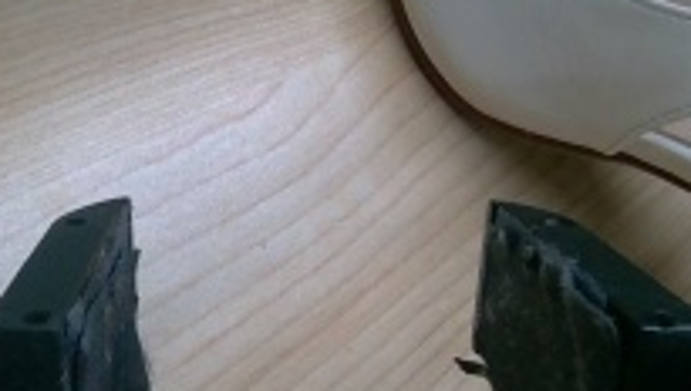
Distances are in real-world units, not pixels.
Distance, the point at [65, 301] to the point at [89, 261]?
Approximately 0.010 metres.
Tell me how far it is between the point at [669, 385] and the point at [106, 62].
They're about 0.122 metres apart.
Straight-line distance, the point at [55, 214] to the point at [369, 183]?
Looks like 0.073 metres.
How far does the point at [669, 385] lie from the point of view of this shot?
Depth: 0.077 metres.
